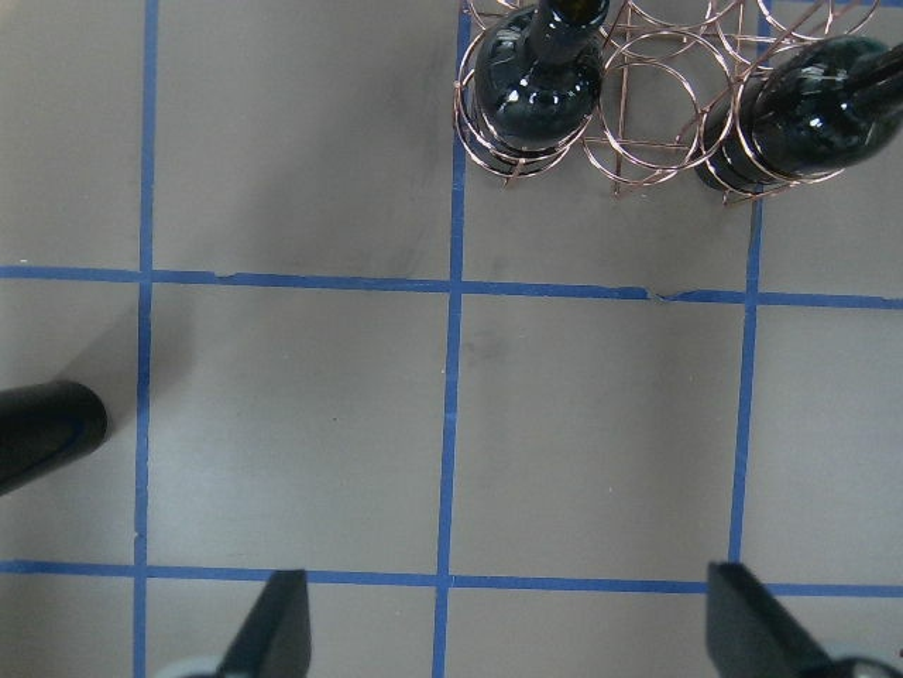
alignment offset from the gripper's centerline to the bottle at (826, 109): Right by 0.183 m and up by 0.162 m
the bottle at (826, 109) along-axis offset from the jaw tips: 0.196 m
